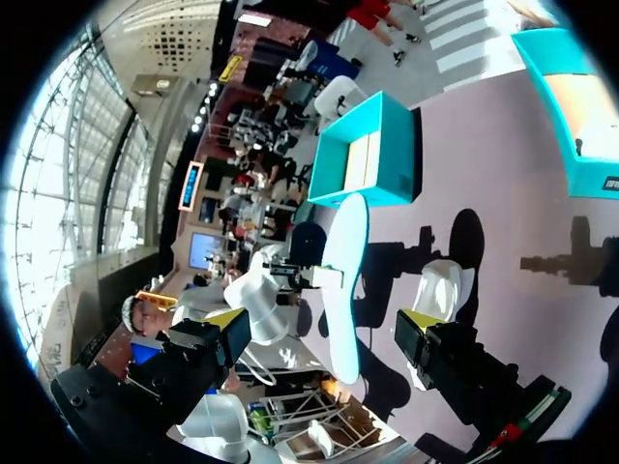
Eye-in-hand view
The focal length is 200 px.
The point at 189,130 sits 194 inches from the camera.
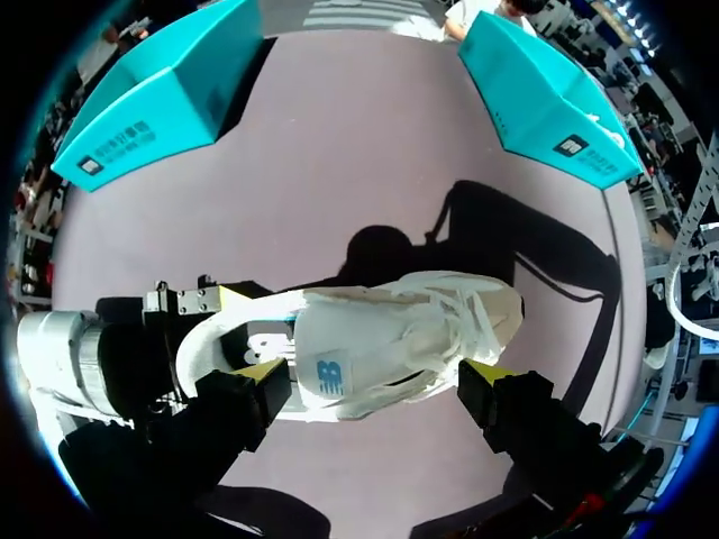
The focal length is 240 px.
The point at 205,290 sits 6 inches from the camera.
